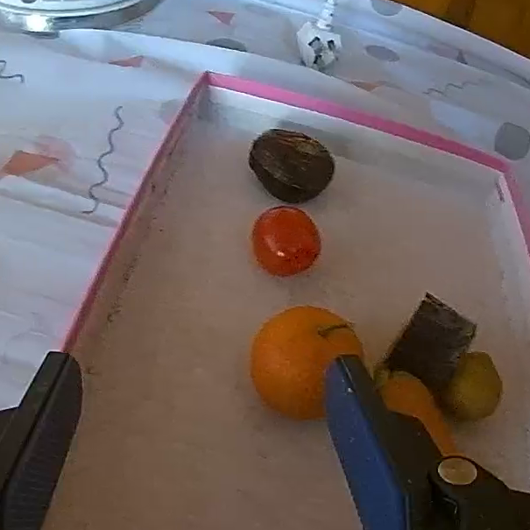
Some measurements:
[request] Let's figure out how wide the dark round fruit at [294, 166] is. I need it in cm. Round it. Use a full sentence.
[reply] Side to side, the width of the dark round fruit at [294, 166] is about 4 cm.
[request] width of the tomato at [285, 232], in cm? Round it. Use a full sentence.
[reply] The width of the tomato at [285, 232] is 3 cm.
[request] Along the viewing direction, how far away is the tomato at [285, 232], in cm? Round it. Use a full sentence.
[reply] From the lens, the tomato at [285, 232] is about 22 cm away.
[request] What distance separates the dark round fruit at [294, 166] from the camera, in cm? Round it. Use a full sentence.
[reply] The distance between the lens and the dark round fruit at [294, 166] is 25 cm.
[request] What's the as-the-crow-flies distance from the dark round fruit at [294, 166] to the tomato at [285, 232], in cm? Round it. Use a full sentence.
[reply] The direct distance between the dark round fruit at [294, 166] and the tomato at [285, 232] works out to 5 cm.
